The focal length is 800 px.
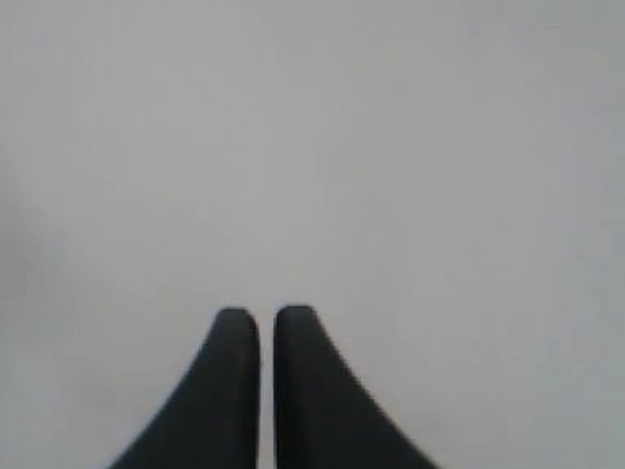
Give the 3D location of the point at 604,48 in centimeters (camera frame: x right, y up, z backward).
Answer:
(22.8, 14.6, -63.1)

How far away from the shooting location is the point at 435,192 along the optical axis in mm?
659

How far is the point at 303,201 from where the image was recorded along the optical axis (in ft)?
2.169

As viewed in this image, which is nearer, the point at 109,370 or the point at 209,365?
the point at 209,365

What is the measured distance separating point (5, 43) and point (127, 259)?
0.204m

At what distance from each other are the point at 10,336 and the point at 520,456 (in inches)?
17.50

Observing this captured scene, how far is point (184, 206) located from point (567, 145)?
0.313 m

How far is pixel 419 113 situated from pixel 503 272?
0.487 feet

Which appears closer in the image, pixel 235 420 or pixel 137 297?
pixel 235 420

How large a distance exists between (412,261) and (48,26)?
13.93 inches

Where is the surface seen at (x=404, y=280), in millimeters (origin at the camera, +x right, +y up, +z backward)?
(76, -38, -678)

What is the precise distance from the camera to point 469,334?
689 mm

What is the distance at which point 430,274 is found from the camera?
0.675 m

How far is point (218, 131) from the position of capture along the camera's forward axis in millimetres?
648

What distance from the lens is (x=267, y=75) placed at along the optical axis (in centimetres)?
63.6

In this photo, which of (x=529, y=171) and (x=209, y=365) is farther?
(x=529, y=171)

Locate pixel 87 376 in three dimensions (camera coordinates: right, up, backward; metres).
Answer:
(-0.195, -0.122, -0.705)

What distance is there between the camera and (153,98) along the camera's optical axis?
25.26 inches

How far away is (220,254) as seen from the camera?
673 mm

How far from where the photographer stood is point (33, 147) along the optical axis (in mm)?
653

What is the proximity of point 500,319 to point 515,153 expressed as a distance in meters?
0.138
